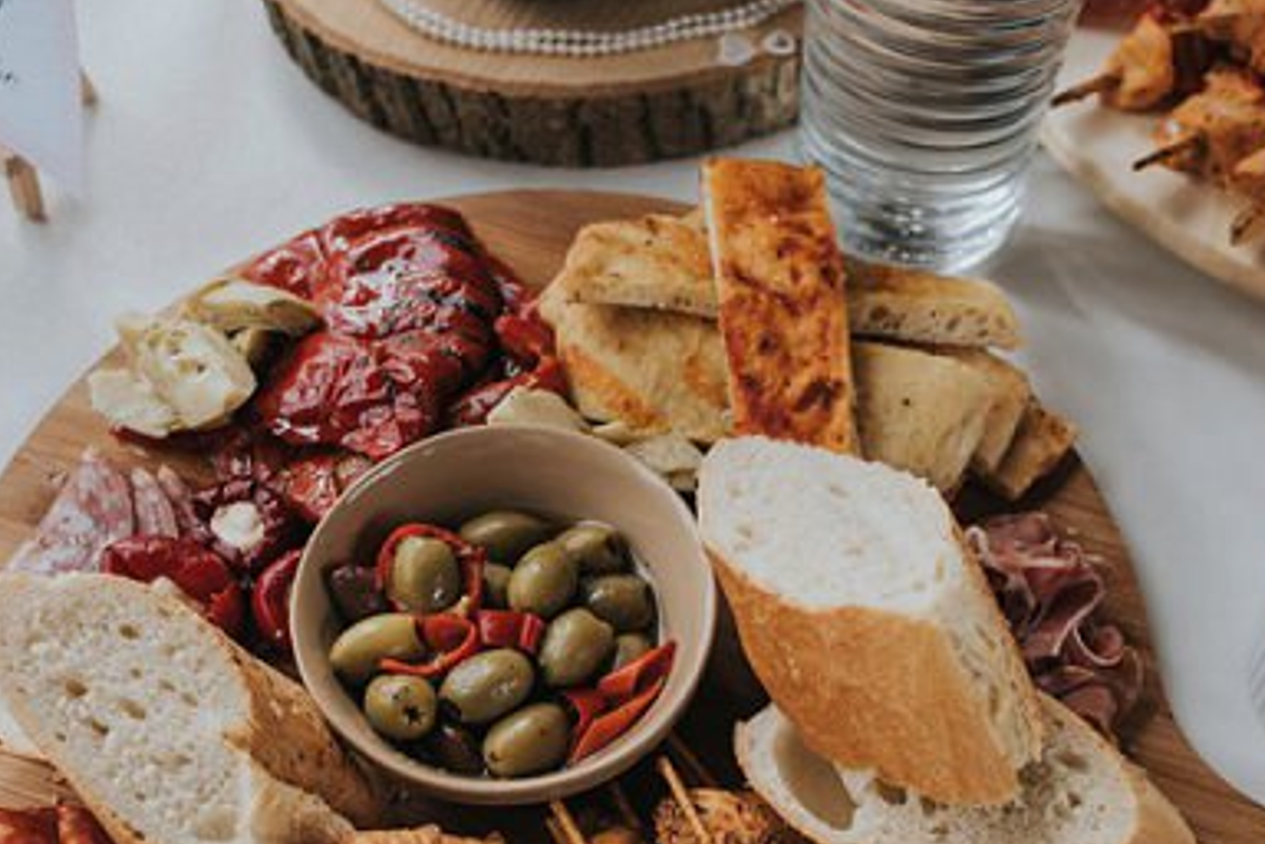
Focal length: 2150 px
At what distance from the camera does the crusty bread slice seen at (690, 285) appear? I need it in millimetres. 692
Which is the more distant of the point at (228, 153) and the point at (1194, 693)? point at (228, 153)
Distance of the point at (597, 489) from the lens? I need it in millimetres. 676
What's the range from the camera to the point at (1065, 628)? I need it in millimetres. 672
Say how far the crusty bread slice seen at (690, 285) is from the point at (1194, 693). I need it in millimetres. 213
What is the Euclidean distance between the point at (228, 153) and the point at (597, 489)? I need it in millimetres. 273
